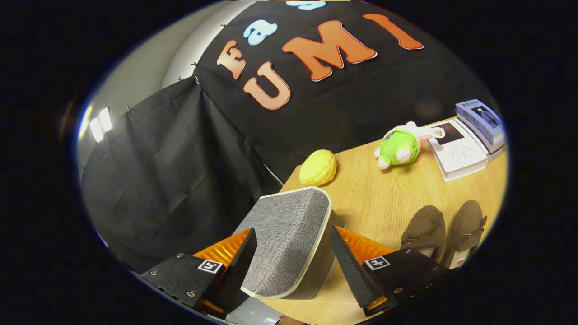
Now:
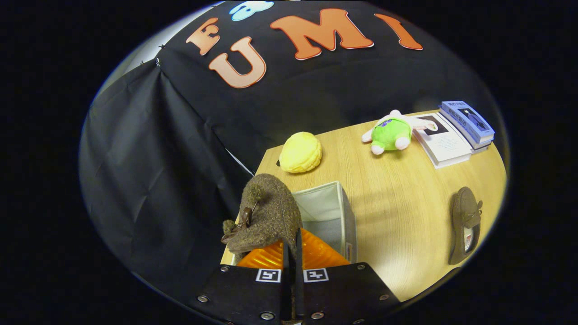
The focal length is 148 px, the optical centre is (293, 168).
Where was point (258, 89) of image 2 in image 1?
[287, 110]
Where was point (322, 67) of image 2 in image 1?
[337, 86]
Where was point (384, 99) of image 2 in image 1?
[401, 113]
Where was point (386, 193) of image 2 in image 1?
[384, 207]
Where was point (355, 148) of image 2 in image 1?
[368, 163]
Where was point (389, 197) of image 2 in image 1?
[386, 211]
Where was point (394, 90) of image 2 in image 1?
[409, 99]
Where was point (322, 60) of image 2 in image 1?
[335, 79]
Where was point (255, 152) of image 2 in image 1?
[289, 168]
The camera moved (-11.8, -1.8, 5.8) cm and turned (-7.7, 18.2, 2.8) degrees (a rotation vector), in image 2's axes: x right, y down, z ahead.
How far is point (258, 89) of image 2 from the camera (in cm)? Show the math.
Same point in image 1: (287, 110)
Lens distortion: too large to triangulate
Depth ≈ 62.1 cm
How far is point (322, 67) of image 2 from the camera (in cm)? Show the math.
Same point in image 1: (337, 86)
Lens distortion: too large to triangulate
Depth ≈ 47.6 cm
